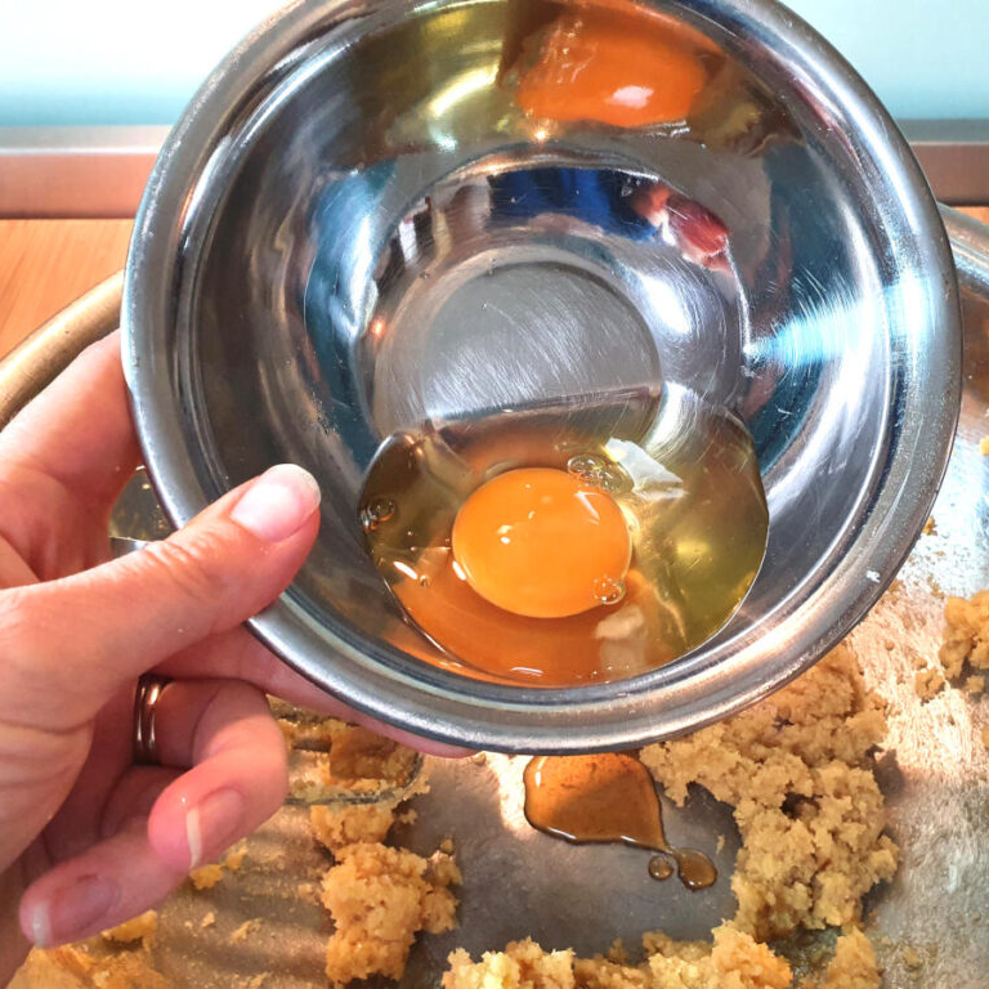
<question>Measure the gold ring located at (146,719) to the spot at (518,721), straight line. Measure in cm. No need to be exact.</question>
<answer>9 centimeters</answer>
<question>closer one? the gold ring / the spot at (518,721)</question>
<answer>The spot at (518,721)</answer>
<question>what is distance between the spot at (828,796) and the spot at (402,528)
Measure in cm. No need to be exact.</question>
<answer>11 centimeters</answer>
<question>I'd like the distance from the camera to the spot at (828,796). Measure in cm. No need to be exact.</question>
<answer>29 centimeters</answer>
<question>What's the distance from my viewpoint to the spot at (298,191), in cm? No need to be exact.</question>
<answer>26 centimeters</answer>
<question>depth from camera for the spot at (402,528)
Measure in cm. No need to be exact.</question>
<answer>27 centimeters</answer>
